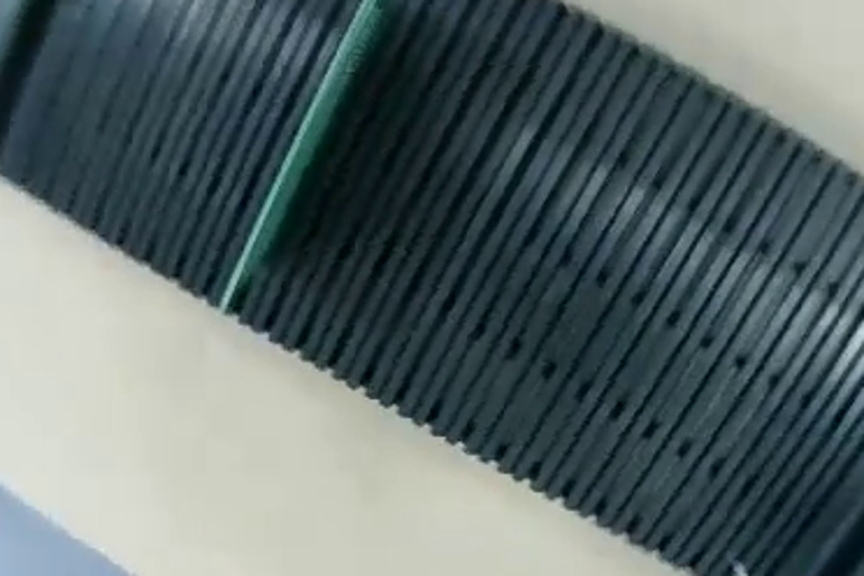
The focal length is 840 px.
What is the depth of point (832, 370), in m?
0.312
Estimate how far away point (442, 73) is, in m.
0.313
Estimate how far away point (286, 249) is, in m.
0.344
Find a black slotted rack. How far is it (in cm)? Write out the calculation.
Location: (563, 252)
Edges: (388, 402), (604, 26)
Size in the image = √((604 - 388)² + (402 - 26)²) = 434 px
Physical size ≈ 17.6 cm
Depth = focal length × physical size / size in the image = 840 × 17.6 / 434 = 34.1 cm
